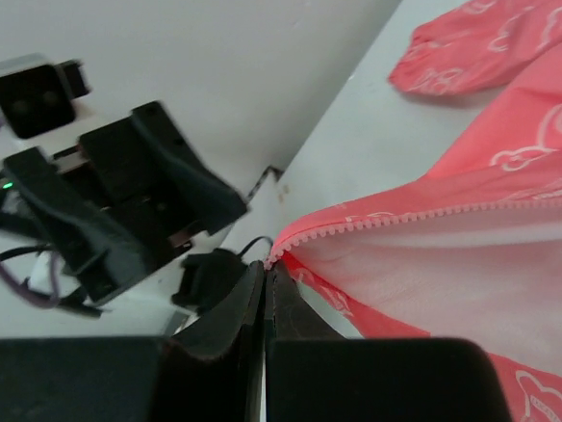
Does the surface at column 286, row 11 lie farther from the camera than the surface at column 432, row 24?
A: No B: Yes
B
Estimate depth: the surface at column 18, row 32.
A: 21.7 inches B: 33.2 inches
A
I'm trying to figure out if the surface at column 249, row 88 or the surface at column 504, row 23 is closer to the camera. Which?
A: the surface at column 249, row 88 B: the surface at column 504, row 23
B
Estimate the distance from the camera to the surface at column 224, row 42.
A: 23.4 inches B: 8.4 inches C: 14.0 inches
A
How far off is the surface at column 504, row 23 from the surface at column 18, row 32?
A: 24.6 inches B: 47.3 inches C: 12.8 inches
A
How much distance separates the camera from the surface at column 85, row 207?
A: 16.3 inches B: 33.5 inches C: 8.0 inches
C
